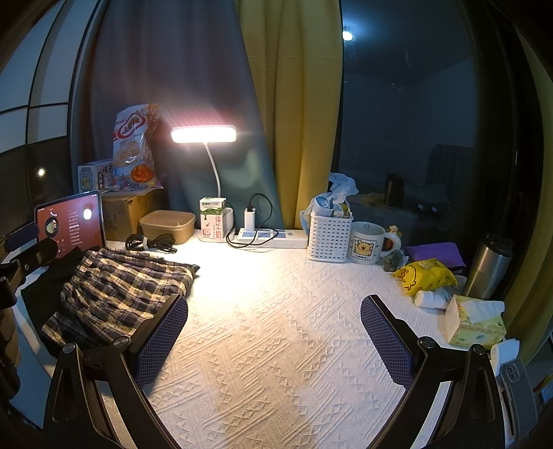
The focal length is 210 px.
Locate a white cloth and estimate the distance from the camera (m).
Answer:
(277,332), 0.307 m

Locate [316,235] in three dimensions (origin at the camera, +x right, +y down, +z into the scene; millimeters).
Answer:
(96, -5, 479)

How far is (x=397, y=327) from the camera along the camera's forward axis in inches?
2.76

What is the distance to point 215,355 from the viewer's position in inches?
10.16

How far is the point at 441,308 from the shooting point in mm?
305

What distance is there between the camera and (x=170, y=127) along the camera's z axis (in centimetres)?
49.1

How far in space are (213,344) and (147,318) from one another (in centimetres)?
11.0

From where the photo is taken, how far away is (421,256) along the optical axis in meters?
0.462

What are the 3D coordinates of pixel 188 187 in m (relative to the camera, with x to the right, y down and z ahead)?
(-0.252, -0.147, 0.584)

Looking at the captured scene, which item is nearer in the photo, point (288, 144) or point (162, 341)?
point (162, 341)

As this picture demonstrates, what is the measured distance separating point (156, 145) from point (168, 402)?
64.9cm

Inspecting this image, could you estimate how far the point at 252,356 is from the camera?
0.263 metres

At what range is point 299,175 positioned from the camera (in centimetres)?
51.5

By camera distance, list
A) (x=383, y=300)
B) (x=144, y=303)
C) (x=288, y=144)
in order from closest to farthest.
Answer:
(x=144, y=303), (x=383, y=300), (x=288, y=144)

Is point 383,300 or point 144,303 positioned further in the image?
point 383,300

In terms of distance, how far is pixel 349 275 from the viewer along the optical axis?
17.65 inches

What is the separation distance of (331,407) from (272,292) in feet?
0.792

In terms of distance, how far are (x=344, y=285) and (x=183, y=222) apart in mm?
439

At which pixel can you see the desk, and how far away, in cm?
(277, 311), 35.0 cm
